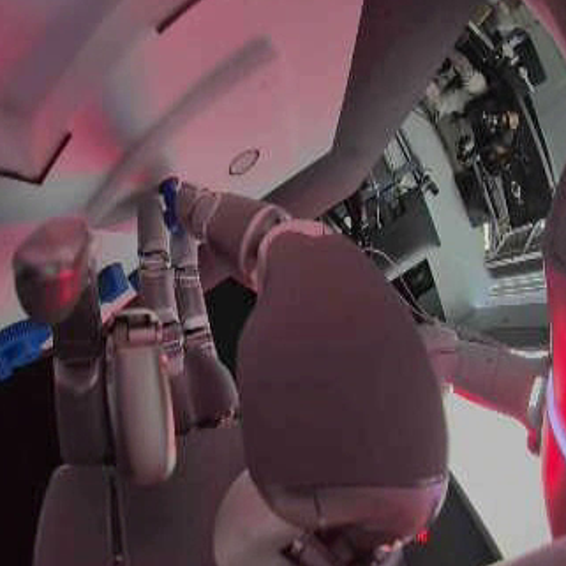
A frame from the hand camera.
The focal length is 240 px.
### From this vantage point, how far off is point column 124, row 203? Use cm. Round it. Digits only.
10

### Please tell me whether point column 337, row 154 or point column 186, row 67 is farther from the camera.
point column 337, row 154

### Give me the range from the camera to point column 111, row 180. Use cm. Round it. Digits only.
8

